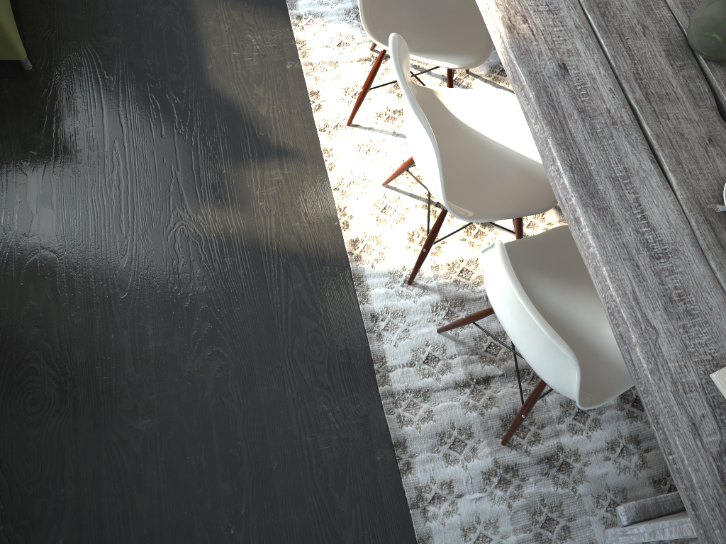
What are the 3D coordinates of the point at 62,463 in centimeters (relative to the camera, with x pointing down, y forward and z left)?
(53, 174, 83)

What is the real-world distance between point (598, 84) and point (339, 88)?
1156mm

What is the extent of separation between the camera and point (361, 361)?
1.94 m

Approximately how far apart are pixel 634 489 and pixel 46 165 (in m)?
2.15

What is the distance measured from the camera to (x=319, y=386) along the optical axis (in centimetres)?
189

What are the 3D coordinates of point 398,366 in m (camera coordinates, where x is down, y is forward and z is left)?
(0.29, 1.94, -0.11)

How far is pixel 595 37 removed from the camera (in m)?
1.52

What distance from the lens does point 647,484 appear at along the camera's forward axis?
1836mm

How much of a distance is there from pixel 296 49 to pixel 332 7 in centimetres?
27

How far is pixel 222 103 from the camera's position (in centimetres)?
232

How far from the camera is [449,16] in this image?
2045 millimetres

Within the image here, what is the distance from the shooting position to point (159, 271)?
201cm

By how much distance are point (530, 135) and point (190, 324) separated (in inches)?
46.2

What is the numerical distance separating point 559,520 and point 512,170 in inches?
39.4

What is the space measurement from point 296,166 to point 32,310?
0.97 m

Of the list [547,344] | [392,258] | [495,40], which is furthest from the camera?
[392,258]

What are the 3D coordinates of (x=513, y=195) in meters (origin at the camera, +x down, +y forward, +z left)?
(-0.21, 1.74, -0.42)

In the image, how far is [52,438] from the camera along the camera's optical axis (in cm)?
177

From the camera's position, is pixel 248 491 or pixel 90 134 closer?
pixel 248 491

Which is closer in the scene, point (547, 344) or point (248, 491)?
point (547, 344)

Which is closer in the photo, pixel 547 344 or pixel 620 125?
pixel 547 344

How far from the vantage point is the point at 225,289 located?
201 centimetres

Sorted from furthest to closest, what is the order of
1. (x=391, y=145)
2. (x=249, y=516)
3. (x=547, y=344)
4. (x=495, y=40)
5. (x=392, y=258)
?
(x=391, y=145)
(x=392, y=258)
(x=249, y=516)
(x=495, y=40)
(x=547, y=344)
